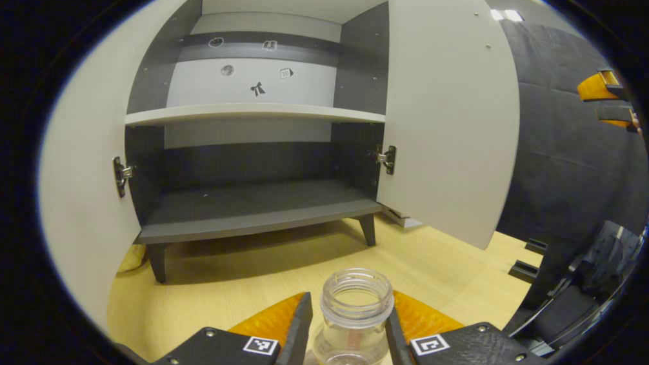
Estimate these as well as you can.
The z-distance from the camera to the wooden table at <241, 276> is 33.5 cm.
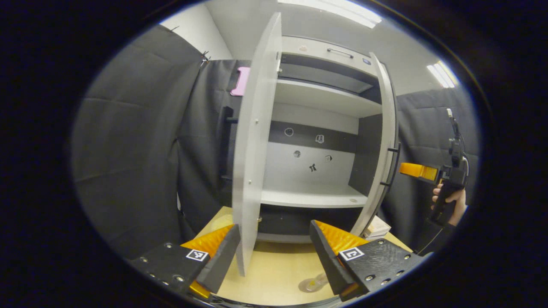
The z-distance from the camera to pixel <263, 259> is 43.8 cm.
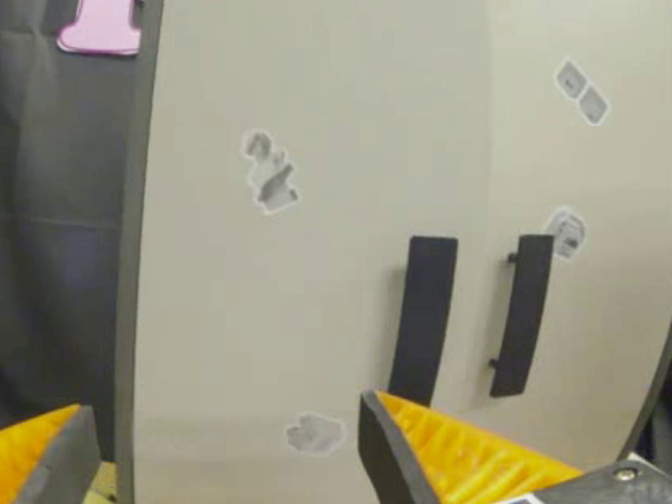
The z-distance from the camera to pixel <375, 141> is 28.2 cm.
